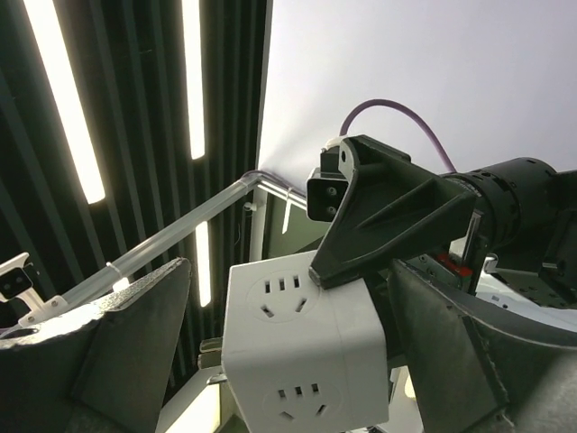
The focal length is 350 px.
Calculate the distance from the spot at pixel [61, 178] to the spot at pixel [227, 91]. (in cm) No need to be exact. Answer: It's about 144 centimetres.
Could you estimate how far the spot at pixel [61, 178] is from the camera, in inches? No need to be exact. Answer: The depth is 78 inches.
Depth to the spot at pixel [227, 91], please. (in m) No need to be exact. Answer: Depth: 2.88 metres.
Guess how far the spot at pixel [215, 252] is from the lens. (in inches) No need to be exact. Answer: It's 150 inches away.
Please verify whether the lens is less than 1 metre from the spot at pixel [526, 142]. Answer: yes
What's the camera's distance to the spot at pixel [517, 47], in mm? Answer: It's about 544 millimetres away.
